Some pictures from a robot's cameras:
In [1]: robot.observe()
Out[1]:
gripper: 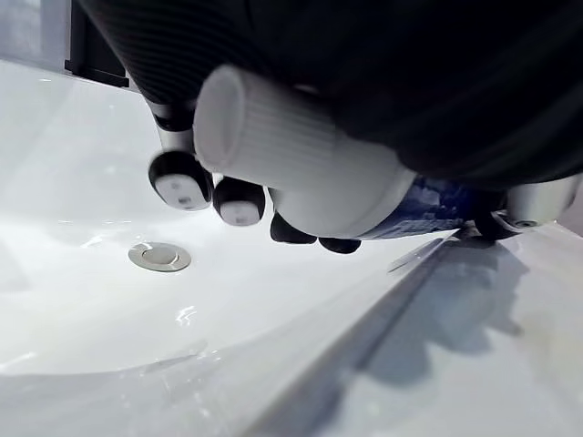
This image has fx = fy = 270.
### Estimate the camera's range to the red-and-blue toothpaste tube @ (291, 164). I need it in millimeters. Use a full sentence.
The camera is separated from the red-and-blue toothpaste tube @ (291, 164) by 63 mm.

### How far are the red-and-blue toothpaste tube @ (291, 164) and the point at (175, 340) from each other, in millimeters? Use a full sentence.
The point at (175, 340) lies at a distance from the red-and-blue toothpaste tube @ (291, 164) of about 134 mm.

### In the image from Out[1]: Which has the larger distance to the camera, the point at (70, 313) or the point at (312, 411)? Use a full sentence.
Seen from the camera, of the point at (70, 313) and the point at (312, 411) the further one is the point at (70, 313).

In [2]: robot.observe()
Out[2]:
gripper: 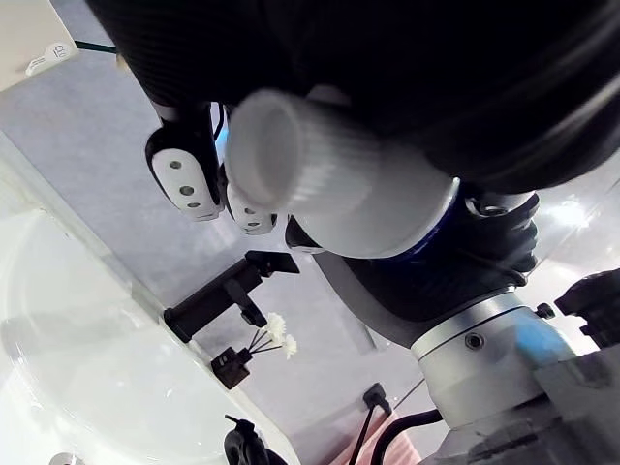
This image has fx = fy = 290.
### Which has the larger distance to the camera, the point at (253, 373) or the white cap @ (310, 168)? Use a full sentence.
Between the white cap @ (310, 168) and the point at (253, 373), the one that lies farther from the camera is the point at (253, 373).

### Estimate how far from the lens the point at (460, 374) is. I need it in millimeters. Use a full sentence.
The estimated depth of the point at (460, 374) from the camera is 93 mm.

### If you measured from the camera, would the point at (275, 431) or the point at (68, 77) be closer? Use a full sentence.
When the point at (275, 431) and the point at (68, 77) are compared by distance to the camera, the closer is the point at (68, 77).

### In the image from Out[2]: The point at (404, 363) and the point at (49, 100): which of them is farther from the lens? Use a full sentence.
Measured from the camera, the farther of the point at (404, 363) and the point at (49, 100) is the point at (404, 363).

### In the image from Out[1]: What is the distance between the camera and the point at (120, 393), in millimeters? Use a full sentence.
The point at (120, 393) has a depth from the camera of 108 mm.

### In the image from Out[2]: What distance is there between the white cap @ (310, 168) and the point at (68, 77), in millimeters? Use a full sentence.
Taking depth into account, the white cap @ (310, 168) and the point at (68, 77) are 462 mm apart.

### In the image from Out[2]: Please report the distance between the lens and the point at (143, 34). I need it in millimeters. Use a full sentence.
The camera is separated from the point at (143, 34) by 55 mm.

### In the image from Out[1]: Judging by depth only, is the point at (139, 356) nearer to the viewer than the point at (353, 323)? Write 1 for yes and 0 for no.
1

